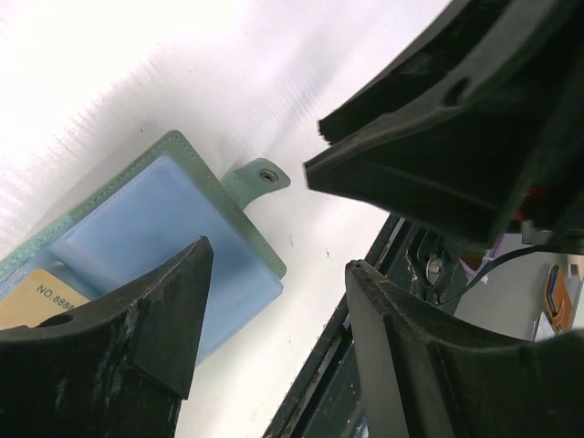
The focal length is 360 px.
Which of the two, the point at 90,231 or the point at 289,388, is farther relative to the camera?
the point at 289,388

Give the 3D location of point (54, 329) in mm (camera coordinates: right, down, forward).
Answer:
(-50, 22, 74)

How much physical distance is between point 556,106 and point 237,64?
16.6 cm

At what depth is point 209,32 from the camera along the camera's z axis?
0.636 feet

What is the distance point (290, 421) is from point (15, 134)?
0.754ft

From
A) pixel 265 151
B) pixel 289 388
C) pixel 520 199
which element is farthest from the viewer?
pixel 289 388

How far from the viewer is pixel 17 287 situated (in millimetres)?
134

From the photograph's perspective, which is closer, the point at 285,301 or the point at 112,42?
the point at 112,42

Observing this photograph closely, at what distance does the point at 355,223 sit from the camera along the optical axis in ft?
0.91

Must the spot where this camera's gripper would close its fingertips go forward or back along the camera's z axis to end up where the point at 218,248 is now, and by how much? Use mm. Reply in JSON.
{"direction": "forward", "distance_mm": 26}

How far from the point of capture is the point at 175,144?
6.59 inches

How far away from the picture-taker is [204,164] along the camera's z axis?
0.18 m

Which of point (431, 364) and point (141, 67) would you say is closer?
point (431, 364)

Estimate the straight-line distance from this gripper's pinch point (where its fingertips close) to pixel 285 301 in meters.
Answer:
0.09

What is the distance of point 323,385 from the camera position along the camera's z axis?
0.876 ft

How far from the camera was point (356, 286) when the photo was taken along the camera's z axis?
0.13 metres

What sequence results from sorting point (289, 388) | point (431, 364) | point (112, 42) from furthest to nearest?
point (289, 388) > point (112, 42) > point (431, 364)

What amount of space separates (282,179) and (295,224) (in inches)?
2.82

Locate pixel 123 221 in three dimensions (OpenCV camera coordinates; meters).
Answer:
(-0.074, -0.001, 0.154)

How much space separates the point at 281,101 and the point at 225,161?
5.8cm

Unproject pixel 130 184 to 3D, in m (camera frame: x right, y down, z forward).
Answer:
(-0.071, -0.017, 0.153)

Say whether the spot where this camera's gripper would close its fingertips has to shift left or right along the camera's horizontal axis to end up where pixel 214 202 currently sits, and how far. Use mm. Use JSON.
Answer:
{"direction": "left", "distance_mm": 33}

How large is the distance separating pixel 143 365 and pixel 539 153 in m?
0.12

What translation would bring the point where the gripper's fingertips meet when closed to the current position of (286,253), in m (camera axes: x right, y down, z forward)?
(0.001, 0.001, 0.086)

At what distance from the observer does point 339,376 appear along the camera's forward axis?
277 millimetres

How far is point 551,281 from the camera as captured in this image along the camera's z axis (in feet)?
1.93

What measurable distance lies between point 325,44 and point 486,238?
0.18 metres
